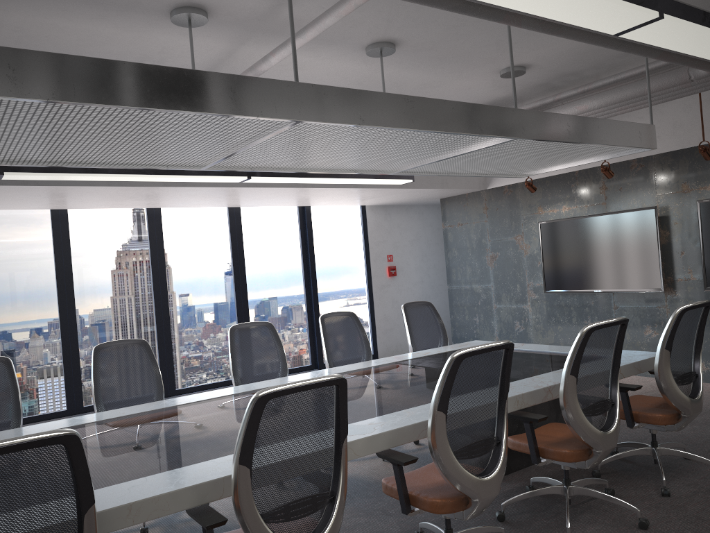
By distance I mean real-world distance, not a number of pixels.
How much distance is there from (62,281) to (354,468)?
4688 mm

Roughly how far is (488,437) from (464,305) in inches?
262

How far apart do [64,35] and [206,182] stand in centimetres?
240

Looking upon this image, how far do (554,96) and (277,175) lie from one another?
9.89 ft

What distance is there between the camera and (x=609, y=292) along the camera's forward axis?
7.35m

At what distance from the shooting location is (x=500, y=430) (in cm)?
296

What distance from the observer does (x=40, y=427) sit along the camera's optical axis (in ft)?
12.2

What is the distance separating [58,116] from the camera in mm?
2684

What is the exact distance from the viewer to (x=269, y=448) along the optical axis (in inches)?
90.0

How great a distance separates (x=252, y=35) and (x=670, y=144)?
4.77m

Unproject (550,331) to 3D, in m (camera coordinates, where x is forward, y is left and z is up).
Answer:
(8.24, -2.63, -0.87)

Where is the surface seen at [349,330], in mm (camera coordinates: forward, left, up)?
(5536, 53, -577)

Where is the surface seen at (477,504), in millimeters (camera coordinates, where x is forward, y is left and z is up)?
(2794, -556, -1082)

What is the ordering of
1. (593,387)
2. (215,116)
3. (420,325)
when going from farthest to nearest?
(420,325) > (593,387) > (215,116)

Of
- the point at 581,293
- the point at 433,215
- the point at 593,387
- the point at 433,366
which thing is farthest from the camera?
the point at 433,215

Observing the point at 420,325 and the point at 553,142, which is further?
the point at 420,325

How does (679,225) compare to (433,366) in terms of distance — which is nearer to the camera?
(433,366)

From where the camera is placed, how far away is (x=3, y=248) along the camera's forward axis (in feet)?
23.5

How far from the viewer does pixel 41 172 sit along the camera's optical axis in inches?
185

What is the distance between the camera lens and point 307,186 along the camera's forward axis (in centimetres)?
728

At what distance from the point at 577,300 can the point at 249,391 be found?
200 inches

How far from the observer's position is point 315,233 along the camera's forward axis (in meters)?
9.51

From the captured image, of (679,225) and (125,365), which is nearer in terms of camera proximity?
(125,365)
